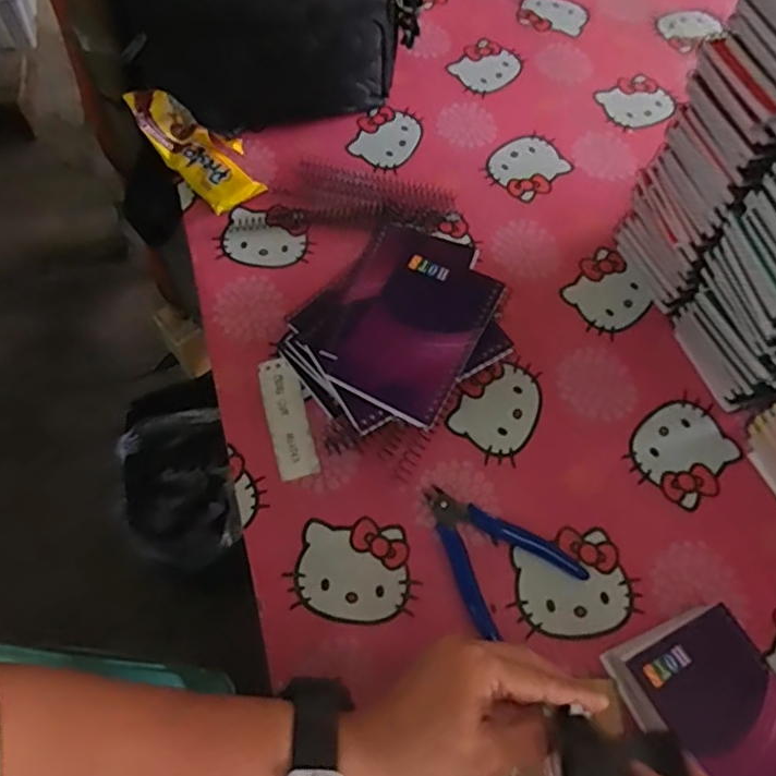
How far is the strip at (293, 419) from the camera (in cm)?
52.6
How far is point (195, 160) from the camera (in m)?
0.612
